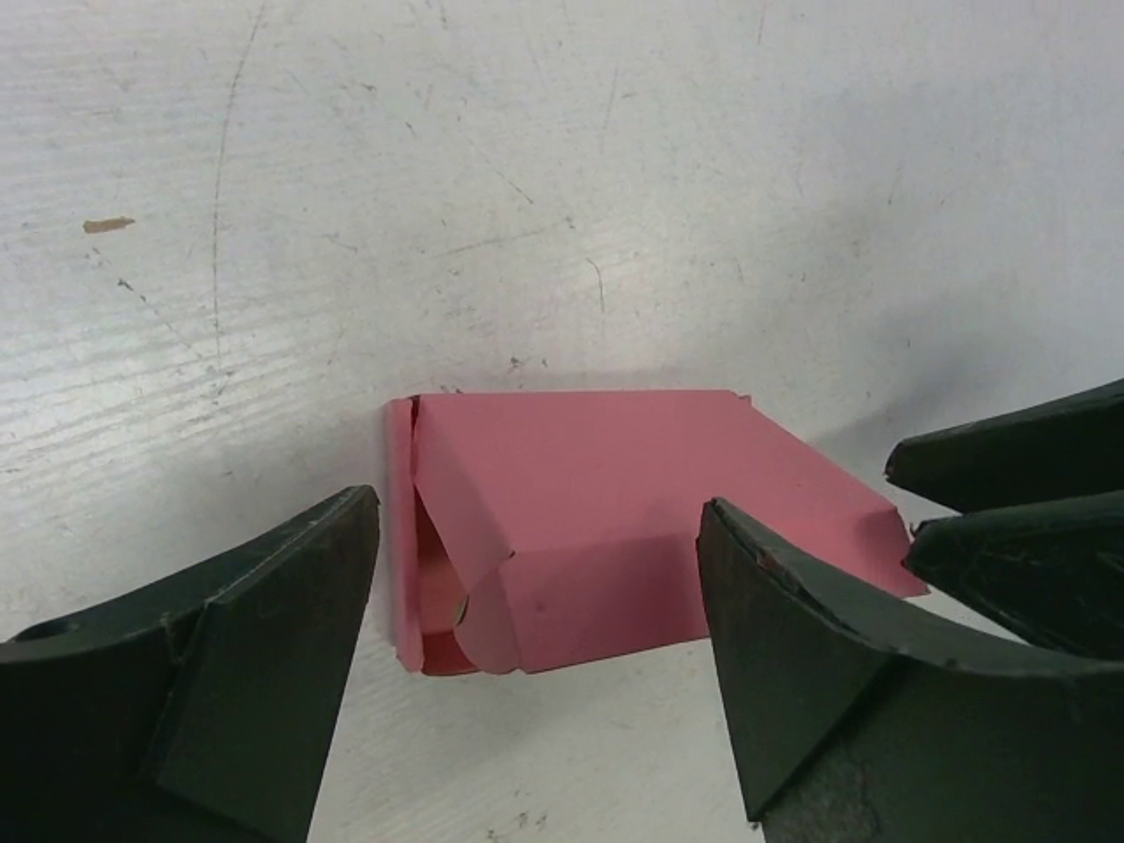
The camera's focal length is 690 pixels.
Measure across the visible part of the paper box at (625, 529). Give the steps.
Actual size ≈ 15.4 cm
Opposite edges: (392, 535), (902, 524)
Apparent size = √((902 - 392)² + (535 - 524)²) = 510 px
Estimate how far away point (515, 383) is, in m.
0.244
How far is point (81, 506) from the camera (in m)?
0.188
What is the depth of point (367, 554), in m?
0.143
